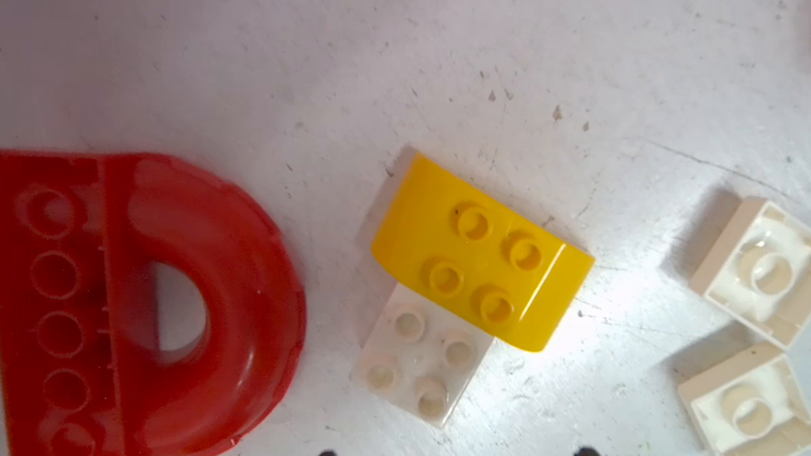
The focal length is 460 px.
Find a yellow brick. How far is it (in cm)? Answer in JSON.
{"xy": [457, 246], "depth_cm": 12.8}
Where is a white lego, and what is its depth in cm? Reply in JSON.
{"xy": [771, 269], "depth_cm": 13.2}
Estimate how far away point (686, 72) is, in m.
0.134
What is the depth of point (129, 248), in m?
0.129
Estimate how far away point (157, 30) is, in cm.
13.3
